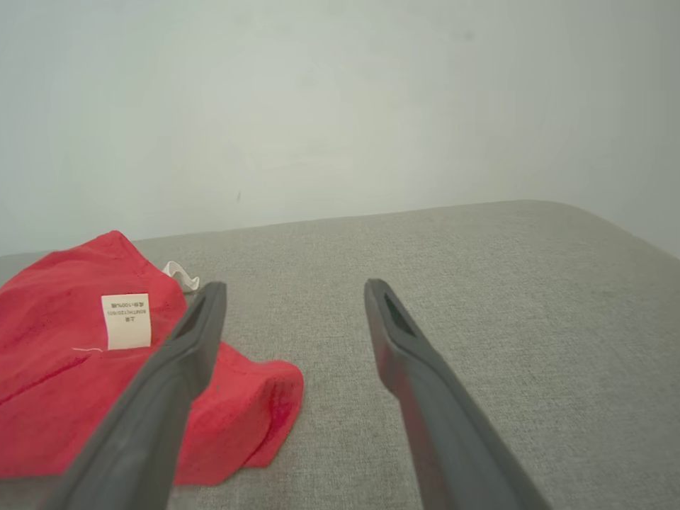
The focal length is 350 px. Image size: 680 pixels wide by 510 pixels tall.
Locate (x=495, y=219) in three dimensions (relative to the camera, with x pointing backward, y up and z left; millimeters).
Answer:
(-428, 41, -183)

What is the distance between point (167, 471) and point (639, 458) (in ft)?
0.73

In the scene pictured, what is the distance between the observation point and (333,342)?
0.24 metres

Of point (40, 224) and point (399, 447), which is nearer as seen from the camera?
point (399, 447)

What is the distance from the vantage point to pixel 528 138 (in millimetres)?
610

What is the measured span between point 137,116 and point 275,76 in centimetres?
23.5

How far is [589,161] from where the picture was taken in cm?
63.3

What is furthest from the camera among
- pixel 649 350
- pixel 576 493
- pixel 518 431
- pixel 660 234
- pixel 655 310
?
pixel 660 234

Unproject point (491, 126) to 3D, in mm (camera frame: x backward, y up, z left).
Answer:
(-598, 208, -245)

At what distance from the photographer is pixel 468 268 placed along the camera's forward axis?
32.4 centimetres

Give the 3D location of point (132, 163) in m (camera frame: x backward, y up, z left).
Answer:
(-0.577, 0.160, 0.359)

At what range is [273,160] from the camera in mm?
595

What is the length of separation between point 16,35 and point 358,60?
523 millimetres

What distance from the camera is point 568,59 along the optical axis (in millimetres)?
564

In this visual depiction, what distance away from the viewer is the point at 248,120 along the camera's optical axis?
0.57 m

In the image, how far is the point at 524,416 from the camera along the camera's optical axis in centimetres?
19.2

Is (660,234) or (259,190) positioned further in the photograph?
(660,234)

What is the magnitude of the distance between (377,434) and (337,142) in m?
0.50

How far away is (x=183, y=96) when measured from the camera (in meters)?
0.54

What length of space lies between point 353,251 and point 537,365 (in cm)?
19.5

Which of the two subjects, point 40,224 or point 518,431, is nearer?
point 518,431

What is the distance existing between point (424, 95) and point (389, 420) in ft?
1.71

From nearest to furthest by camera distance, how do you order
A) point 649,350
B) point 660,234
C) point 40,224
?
point 649,350, point 40,224, point 660,234
